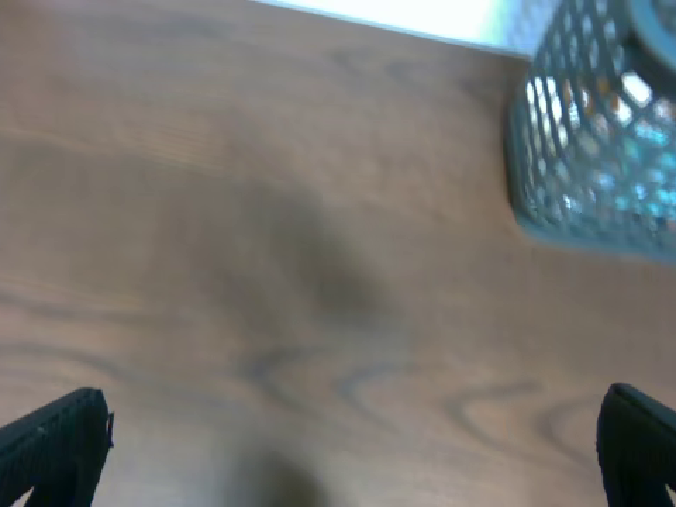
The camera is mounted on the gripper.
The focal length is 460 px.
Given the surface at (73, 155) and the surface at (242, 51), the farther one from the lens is the surface at (242, 51).
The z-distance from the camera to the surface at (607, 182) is 43.2 cm.
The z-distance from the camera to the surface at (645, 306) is 54.6 cm.
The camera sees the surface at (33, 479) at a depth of 7.0 cm.
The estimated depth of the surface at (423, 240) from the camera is 54.2 cm.
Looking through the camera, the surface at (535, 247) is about 56.2 cm away.
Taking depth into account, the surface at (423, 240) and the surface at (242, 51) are 37.3 cm apart.
